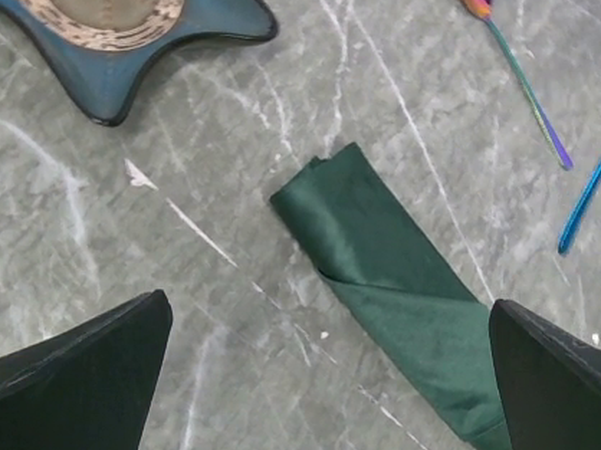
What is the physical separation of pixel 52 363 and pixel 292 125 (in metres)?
0.335

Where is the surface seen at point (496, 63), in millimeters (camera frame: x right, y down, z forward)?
(175, -144, 492)

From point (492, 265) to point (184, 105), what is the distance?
26.3cm

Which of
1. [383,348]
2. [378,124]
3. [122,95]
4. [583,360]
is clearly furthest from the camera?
[378,124]

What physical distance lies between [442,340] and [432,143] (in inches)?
6.35

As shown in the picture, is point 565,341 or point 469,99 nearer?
point 565,341

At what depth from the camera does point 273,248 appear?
0.391m

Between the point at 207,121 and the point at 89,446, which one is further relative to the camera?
the point at 207,121

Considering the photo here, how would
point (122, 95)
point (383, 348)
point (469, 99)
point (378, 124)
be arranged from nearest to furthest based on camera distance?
point (122, 95) < point (383, 348) < point (378, 124) < point (469, 99)

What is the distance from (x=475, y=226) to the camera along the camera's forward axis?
445 millimetres

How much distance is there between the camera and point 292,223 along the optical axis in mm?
380

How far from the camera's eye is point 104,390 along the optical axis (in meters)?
0.116

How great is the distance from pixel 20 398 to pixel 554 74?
1.755 ft

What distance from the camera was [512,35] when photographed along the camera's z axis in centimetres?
50.7

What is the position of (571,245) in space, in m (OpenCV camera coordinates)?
(0.236, 0.017, 0.471)

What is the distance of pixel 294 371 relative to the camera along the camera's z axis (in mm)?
375

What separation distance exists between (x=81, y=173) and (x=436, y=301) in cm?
25.0

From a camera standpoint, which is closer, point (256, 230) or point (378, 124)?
point (256, 230)

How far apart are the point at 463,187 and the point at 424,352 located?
14.5 cm

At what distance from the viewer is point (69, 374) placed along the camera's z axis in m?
0.102

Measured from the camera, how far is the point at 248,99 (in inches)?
16.22

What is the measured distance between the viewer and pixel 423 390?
1.261 feet

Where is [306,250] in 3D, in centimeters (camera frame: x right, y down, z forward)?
(0.5, 1.8, 38.7)
